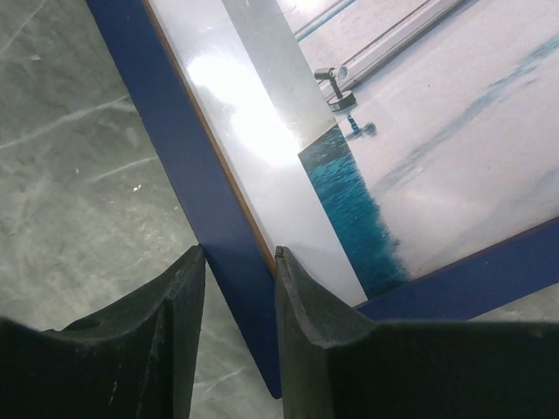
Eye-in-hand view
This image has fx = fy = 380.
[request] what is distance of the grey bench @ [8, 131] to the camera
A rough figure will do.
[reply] around 0.17 m
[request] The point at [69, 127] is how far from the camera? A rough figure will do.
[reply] around 0.16 m
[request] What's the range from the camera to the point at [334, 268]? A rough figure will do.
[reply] around 0.16 m
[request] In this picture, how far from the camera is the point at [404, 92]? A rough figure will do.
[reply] around 0.15 m
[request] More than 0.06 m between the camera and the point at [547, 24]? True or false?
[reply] true
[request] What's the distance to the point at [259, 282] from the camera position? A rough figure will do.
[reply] around 0.15 m
